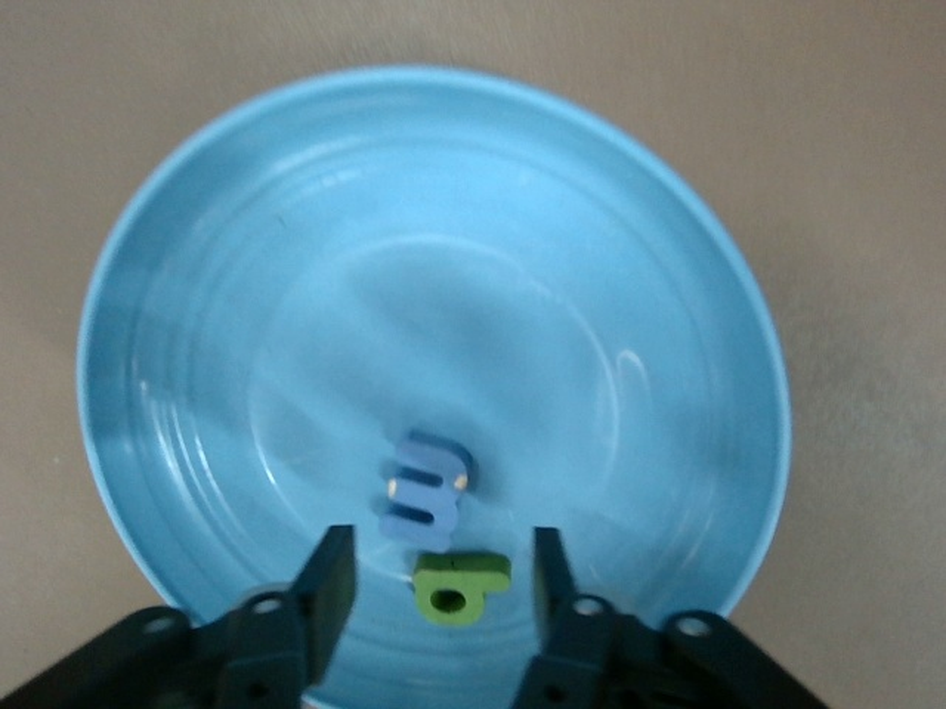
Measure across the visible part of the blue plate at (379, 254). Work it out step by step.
Physical size ≈ 19.2 cm
Edges: (112, 514), (736, 252)
Size in the image = √((736 − 112)² + (514 − 252)²) = 677 px
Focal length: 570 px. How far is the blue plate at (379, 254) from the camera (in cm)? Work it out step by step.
Distance from the camera = focal length × physical size ÷ size in the image = 570 × 19.2 ÷ 677 = 16.2 cm
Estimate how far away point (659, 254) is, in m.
0.147
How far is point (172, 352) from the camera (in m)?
0.172
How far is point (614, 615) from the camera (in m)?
0.114
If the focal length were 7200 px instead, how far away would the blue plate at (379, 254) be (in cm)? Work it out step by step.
Distance from the camera = focal length × physical size ÷ size in the image = 7200 × 19.2 ÷ 677 = 204.2 cm
